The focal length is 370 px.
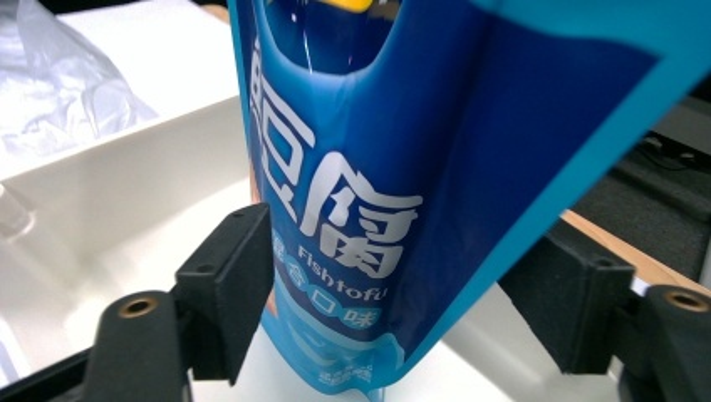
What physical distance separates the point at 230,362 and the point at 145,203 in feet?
0.717

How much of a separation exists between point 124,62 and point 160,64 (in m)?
0.039

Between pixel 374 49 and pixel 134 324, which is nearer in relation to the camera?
pixel 134 324

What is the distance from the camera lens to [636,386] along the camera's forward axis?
6.4cm

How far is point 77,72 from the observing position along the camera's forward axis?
0.271 meters

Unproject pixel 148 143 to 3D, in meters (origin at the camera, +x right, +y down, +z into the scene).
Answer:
(-0.132, -0.037, 0.231)

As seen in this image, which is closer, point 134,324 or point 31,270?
point 134,324

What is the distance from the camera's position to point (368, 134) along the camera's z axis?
0.298 ft

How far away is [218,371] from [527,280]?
70mm

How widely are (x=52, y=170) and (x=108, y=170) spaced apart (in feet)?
0.089

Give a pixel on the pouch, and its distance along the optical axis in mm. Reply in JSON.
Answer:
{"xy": [394, 168], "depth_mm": 91}

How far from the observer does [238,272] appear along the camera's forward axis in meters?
0.076

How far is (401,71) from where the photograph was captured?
0.079m

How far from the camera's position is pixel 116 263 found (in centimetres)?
24.6

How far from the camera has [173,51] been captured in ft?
1.503

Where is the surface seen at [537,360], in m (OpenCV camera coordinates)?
(0.111, 0.098, 0.220)

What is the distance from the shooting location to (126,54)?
0.437 m

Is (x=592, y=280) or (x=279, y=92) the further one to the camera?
(x=279, y=92)
